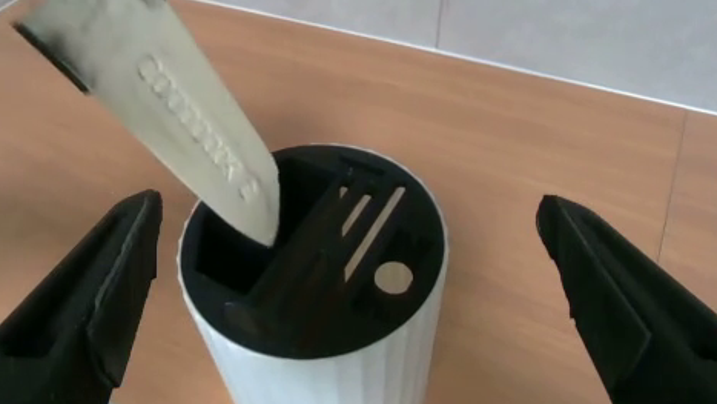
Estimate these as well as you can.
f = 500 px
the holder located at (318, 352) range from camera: 23.9 cm
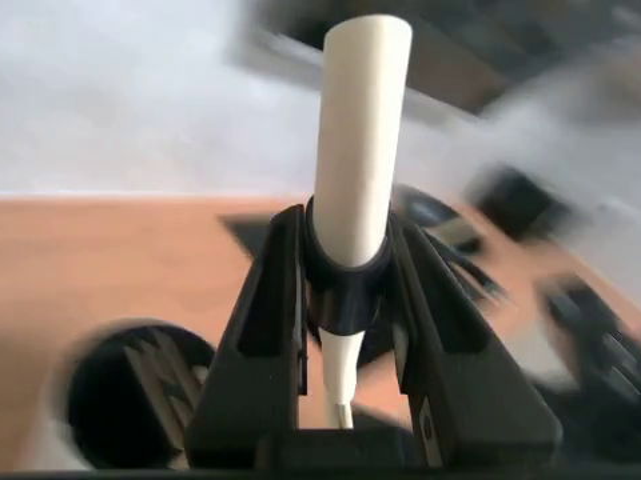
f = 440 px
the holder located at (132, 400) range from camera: 31.9 cm
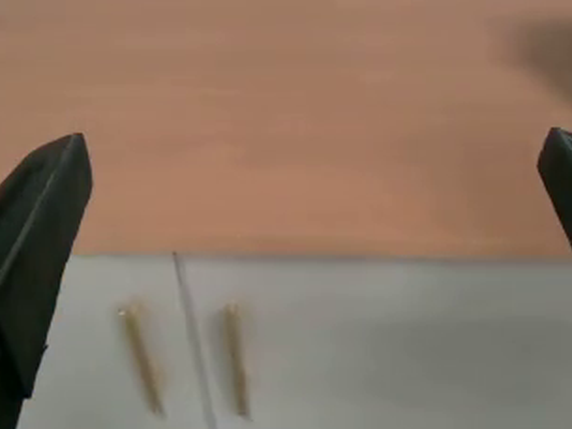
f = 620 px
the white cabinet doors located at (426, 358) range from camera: 53.8 cm
